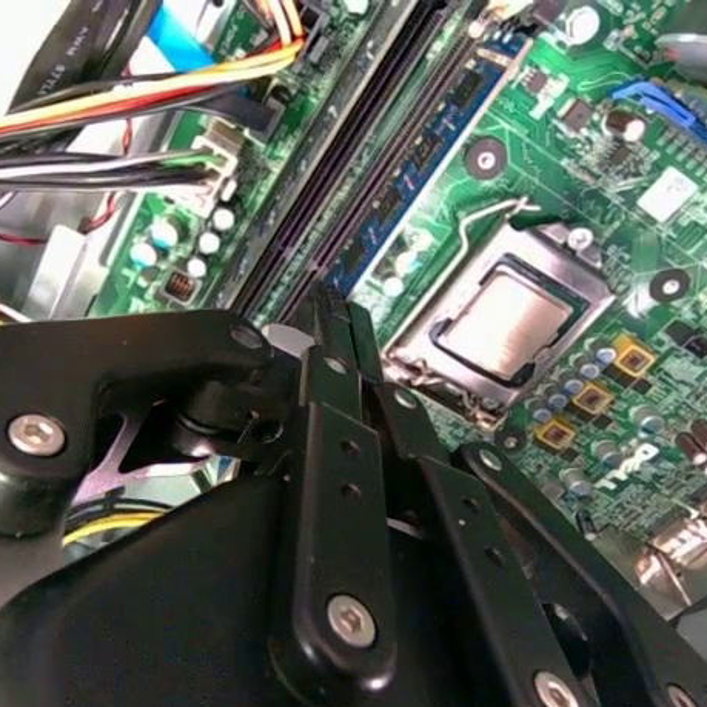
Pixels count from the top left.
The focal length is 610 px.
1. Tell me if the CPU socket is wider than 4cm. Write 1 for yes and 0 for no.
1
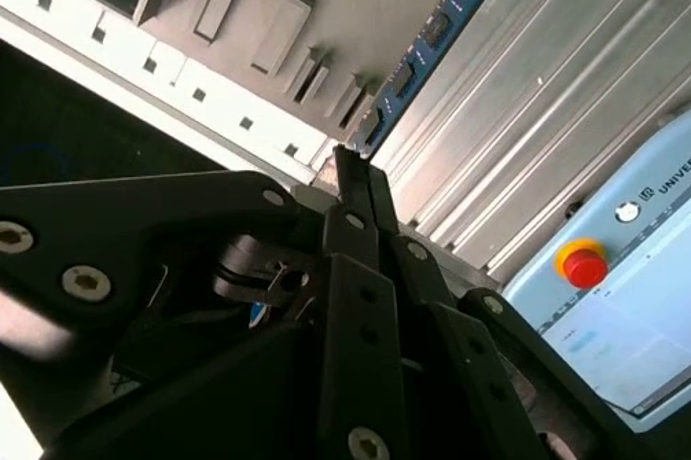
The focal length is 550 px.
2. Tell me if the red push button is wider than 4.8cm. Write 1 for yes and 0 for no.
0
